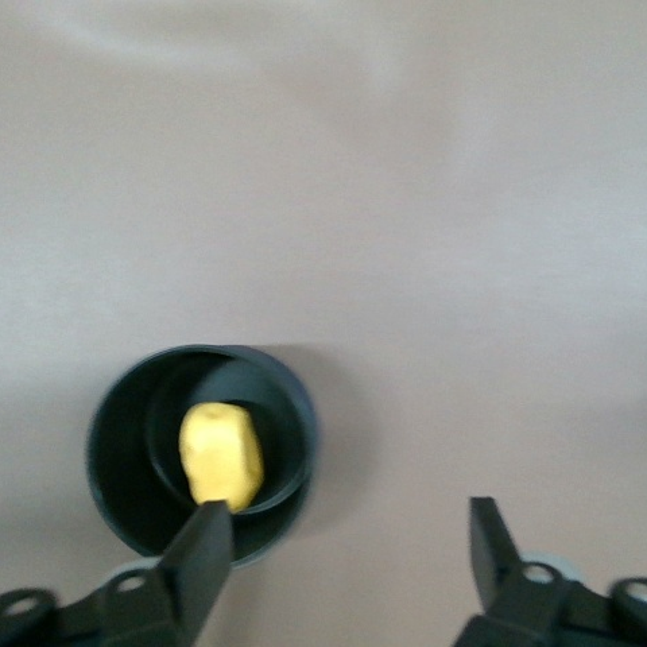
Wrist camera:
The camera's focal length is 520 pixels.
1. For my lab report, what is the width of the potato (cm)? Number only.
6.3
2. Length of the potato (cm)? Number only.
8.9
3. Estimate how far the potato at (223, 456) lies from the pot at (126, 485) in the physical scene. In cm, please. Number only.
8.3
4. How far does the camera sit from the potato (cm)? Number only.
41.4
